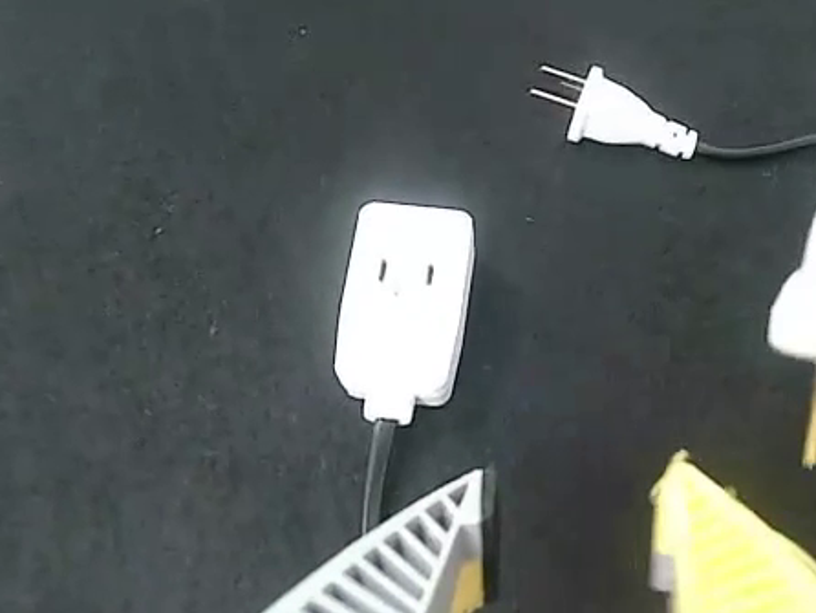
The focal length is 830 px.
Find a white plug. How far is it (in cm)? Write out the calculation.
Pixel: (412, 255)
Endpoints: (387, 420), (418, 207)
Span in pixels = √((418 - 387)² + (420 - 207)²) = 215 px
Real span ≈ 5.8 cm
Depth = focal length × real span / span in pixels = 830 × 5.8 / 215 = 22.4 cm
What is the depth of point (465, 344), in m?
0.230
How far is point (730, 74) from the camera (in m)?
0.282
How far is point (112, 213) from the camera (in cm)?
24.2
